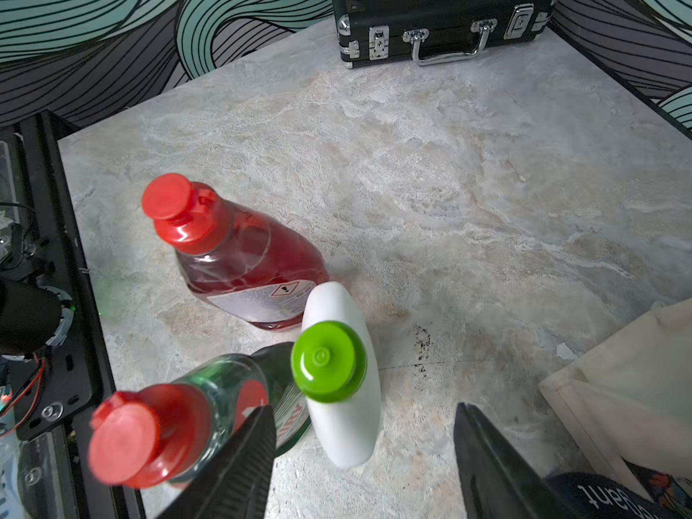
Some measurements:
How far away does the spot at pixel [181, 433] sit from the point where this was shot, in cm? 10.4
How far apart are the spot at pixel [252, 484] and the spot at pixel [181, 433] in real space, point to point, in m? 0.035
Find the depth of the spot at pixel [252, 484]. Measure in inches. 3.4
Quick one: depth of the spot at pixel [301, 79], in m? 0.445
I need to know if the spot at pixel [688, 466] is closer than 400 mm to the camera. yes
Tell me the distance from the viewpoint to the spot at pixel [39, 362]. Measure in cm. 30.6
